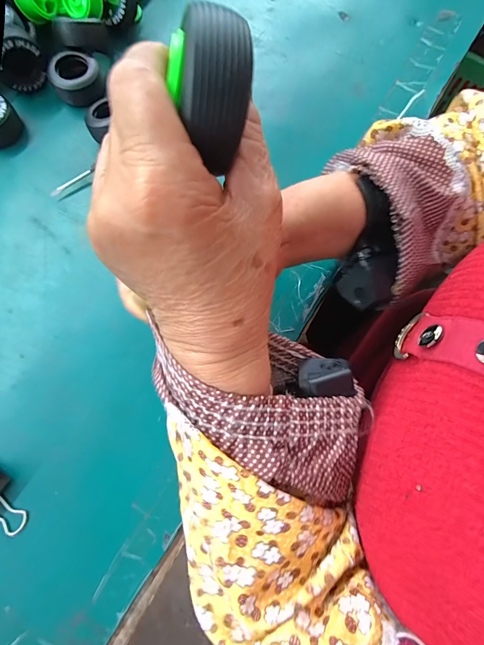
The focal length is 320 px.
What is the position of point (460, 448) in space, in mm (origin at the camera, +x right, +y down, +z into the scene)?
(89, 51, 129)

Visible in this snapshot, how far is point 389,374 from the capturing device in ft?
0.639

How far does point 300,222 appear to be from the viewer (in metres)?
0.188

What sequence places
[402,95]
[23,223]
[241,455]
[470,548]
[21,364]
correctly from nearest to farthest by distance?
[470,548], [241,455], [21,364], [23,223], [402,95]

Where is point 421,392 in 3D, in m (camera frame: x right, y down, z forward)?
(0.091, 0.036, 0.160)

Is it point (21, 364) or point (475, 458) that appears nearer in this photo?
point (475, 458)

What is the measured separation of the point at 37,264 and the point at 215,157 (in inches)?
9.39

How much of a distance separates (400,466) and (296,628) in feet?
0.289

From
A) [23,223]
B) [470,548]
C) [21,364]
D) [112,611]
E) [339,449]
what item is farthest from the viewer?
[23,223]

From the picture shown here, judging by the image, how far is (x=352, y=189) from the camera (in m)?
0.200

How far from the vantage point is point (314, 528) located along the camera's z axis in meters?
0.155

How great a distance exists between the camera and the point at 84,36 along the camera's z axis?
0.316m

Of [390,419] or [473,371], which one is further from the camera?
[390,419]

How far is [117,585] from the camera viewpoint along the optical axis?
0.220 m

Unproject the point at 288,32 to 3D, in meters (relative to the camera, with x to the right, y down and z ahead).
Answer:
(0.051, -0.318, 0.348)

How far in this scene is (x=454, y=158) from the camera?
198 millimetres

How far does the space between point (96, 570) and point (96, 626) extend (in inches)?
1.31

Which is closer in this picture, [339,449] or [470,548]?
[470,548]

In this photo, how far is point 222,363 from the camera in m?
0.140

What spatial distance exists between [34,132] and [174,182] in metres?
0.326

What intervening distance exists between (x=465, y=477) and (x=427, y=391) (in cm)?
4.4

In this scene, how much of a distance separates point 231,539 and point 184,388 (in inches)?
2.98

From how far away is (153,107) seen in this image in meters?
0.094
